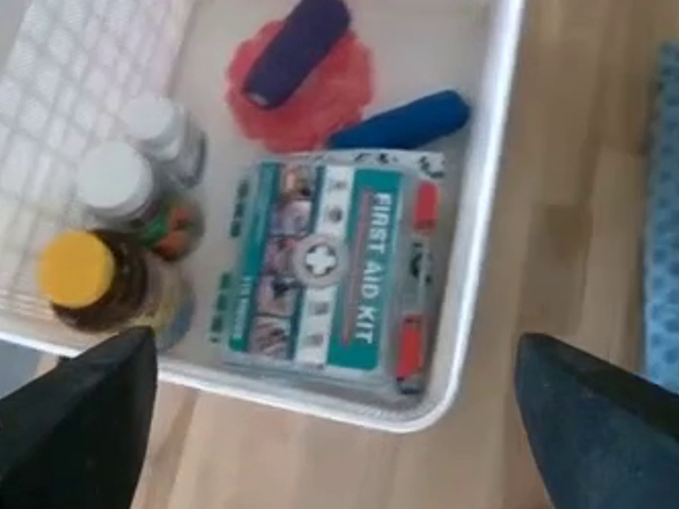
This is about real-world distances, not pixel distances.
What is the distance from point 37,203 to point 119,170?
0.058m

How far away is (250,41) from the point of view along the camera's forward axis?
55.4cm

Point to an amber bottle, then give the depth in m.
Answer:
[93,276], 0.400 m

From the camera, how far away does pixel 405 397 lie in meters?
0.405

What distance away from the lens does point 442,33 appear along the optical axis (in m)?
0.559

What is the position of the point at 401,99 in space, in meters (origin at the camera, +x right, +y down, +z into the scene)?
(0.050, -0.127, 0.546)

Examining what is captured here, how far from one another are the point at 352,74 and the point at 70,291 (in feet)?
0.922

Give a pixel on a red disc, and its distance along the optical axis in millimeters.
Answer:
(336, 95), 531 millimeters

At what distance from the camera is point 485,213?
30.2 cm

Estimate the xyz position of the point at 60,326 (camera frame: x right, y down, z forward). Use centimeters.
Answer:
(-17.6, 4.5, 40.5)

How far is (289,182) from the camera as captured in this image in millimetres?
442

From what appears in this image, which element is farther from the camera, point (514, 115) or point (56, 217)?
point (514, 115)

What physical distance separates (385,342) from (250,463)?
0.160m

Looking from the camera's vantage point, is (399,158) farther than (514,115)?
No

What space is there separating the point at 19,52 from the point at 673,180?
44.6 cm

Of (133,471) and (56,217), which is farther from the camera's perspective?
(56,217)

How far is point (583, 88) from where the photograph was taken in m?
0.537

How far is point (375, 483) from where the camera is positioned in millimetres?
473

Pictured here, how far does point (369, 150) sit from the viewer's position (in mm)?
489
